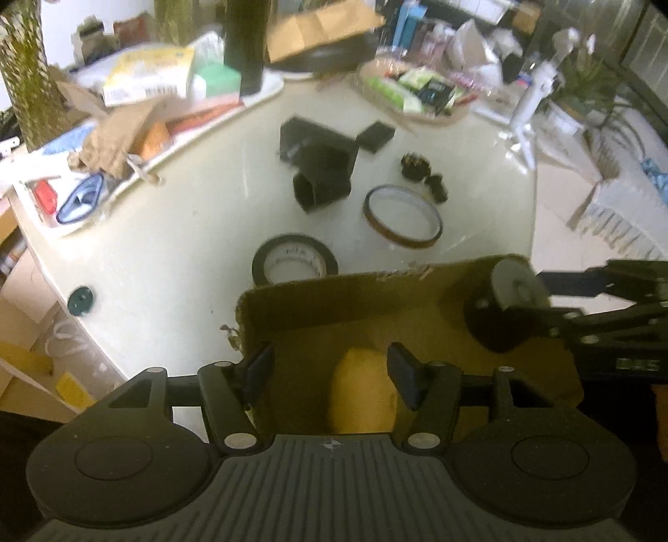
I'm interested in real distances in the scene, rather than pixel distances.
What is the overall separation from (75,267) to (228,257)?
171 millimetres

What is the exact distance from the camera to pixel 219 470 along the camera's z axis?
0.163 ft

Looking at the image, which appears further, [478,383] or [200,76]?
[200,76]

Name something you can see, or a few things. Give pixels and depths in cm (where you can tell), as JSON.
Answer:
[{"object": "worktop", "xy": [188, 234], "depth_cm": 28.2}, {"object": "open brown box", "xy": [376, 309], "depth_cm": 24.6}, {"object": "dark round puck", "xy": [516, 292], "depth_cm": 18.1}, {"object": "thin brown tape ring", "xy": [403, 217]}, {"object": "black tape roll", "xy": [294, 261], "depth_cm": 27.6}]

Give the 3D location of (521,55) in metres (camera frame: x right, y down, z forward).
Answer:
(0.688, -0.805, 0.742)

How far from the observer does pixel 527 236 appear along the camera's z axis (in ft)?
1.239

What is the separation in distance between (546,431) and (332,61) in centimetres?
58.1

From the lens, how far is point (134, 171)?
27.8 cm

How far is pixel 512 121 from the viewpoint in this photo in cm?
51.1

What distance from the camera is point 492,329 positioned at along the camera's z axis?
0.190 metres

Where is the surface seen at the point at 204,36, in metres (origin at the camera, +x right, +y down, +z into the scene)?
(-0.194, -0.372, 0.338)

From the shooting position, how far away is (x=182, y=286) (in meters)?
0.254

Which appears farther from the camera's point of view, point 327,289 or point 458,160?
point 458,160

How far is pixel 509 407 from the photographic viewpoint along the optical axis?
0.221 ft

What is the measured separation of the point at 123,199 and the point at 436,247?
1.173 ft

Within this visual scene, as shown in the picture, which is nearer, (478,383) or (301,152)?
(478,383)

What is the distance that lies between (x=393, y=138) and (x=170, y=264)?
351 millimetres

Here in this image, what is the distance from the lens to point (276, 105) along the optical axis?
423 millimetres
